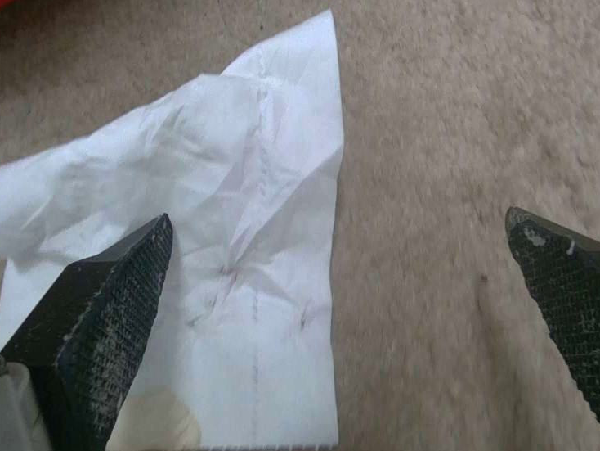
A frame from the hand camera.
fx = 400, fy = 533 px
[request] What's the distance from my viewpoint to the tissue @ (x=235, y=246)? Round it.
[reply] Somewhere near 14 centimetres.
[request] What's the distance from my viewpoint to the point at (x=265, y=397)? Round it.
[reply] Somewhere near 13 centimetres.
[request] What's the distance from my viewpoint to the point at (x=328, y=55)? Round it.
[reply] Somewhere near 16 centimetres.
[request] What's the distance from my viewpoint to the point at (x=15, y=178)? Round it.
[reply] Somewhere near 13 centimetres.
